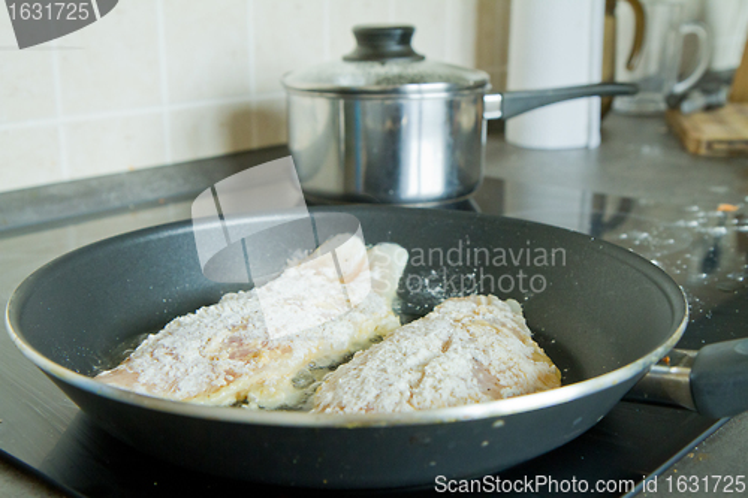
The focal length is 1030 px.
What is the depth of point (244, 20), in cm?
102.6
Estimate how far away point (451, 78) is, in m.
0.907
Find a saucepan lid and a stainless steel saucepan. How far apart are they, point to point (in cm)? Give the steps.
Saucepan lid: pixel (385, 68), depth ≈ 90.9 cm
Stainless steel saucepan: pixel (400, 121), depth ≈ 89.3 cm
Difference across the image ≈ 5.1 cm
Depth difference = 90.9 - 89.3 = 1.6 cm
Distance = sqrt(difference across the image^2 + depth difference^2) = sqrt(5.1^2 + 1.6^2) = 5.3 cm
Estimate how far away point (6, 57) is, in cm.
87.7
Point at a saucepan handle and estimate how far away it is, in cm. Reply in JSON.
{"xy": [546, 97], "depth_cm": 93.1}
